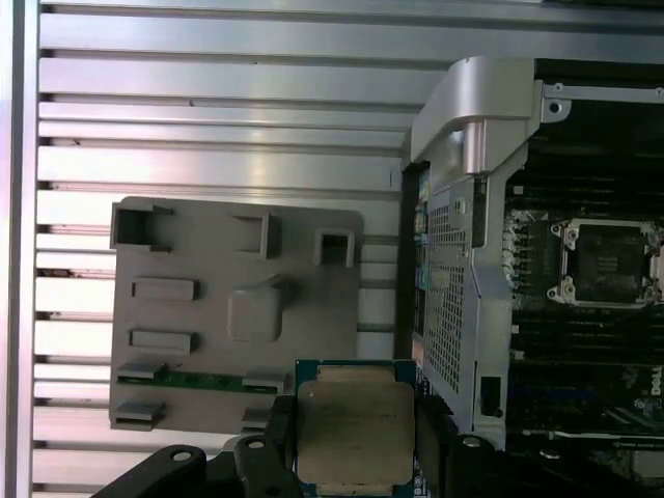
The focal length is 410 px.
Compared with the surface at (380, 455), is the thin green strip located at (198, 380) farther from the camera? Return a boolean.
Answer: True
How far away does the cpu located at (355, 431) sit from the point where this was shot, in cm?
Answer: Around 15.0 cm.
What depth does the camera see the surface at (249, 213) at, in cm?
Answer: Around 32.8 cm.
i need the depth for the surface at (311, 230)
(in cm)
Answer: Around 36.4 cm.
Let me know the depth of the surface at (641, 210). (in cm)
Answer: Around 35.0 cm.
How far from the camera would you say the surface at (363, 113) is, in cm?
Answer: Around 36.7 cm.
